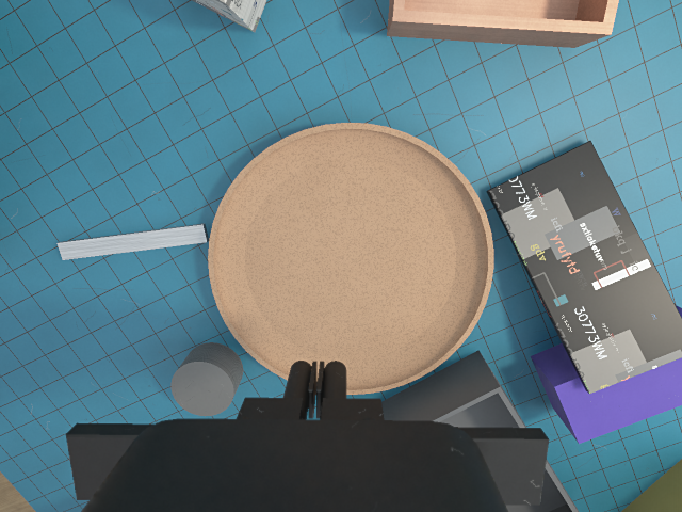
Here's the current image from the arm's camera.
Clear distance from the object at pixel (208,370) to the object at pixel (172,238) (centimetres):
6.5 cm
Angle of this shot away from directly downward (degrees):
17°
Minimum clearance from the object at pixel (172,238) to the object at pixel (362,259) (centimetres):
0.8 cm
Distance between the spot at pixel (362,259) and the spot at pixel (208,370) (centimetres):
11.1 cm
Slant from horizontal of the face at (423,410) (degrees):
90°
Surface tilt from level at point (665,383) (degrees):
0°
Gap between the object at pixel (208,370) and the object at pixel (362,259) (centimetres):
1.4 cm
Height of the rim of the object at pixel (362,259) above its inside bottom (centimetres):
1.0 cm
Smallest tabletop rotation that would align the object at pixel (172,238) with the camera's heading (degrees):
78°
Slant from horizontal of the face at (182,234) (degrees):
0°
